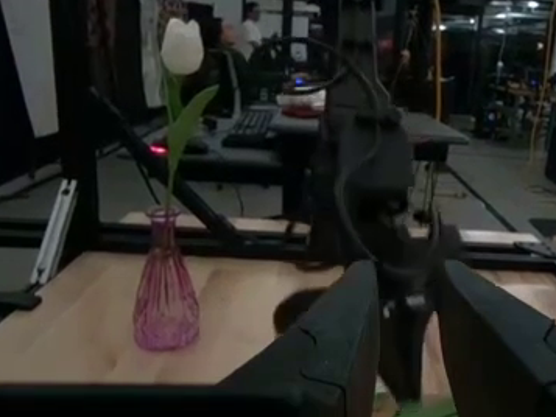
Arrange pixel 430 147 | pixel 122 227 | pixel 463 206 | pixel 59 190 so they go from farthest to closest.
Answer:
pixel 463 206, pixel 430 147, pixel 122 227, pixel 59 190

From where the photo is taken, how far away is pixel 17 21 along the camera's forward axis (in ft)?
10.917

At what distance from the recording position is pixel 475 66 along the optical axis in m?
5.177

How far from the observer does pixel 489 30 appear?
5.086 meters

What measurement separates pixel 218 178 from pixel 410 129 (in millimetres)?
452

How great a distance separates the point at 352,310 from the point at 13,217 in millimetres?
856

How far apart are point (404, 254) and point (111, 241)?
533 millimetres

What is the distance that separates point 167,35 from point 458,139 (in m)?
0.842

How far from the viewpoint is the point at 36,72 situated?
3481 mm

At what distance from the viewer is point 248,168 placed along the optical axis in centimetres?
112.6

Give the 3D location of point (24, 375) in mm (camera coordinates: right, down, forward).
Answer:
(-231, 155, 514)

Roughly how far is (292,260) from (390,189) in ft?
1.346

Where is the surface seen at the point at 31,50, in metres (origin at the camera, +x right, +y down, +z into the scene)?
(-1.523, -0.998, 3.429)

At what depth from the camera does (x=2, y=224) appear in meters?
0.822

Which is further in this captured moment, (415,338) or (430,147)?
(430,147)

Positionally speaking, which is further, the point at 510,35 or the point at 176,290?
the point at 510,35

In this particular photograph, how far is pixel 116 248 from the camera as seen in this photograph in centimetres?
79.0

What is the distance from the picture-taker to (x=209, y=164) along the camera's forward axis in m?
1.123

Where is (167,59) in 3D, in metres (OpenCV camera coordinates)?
(-0.090, -0.124, 0.438)

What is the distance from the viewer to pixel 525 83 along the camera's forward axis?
5.100m

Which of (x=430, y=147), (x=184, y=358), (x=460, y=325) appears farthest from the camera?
(x=430, y=147)

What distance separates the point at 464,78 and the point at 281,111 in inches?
181.15

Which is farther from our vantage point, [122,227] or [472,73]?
[472,73]
